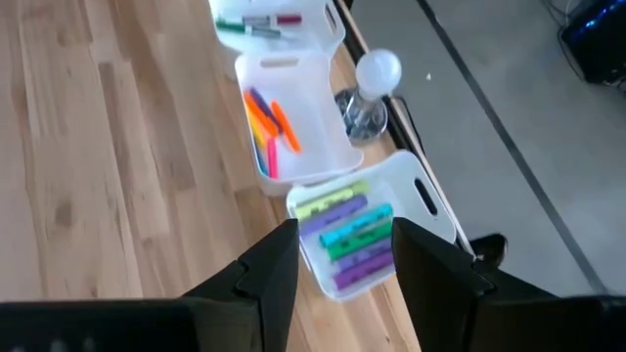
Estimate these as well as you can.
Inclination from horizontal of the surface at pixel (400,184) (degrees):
68
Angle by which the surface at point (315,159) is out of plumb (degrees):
88
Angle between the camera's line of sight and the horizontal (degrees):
64
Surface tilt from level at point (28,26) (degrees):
0
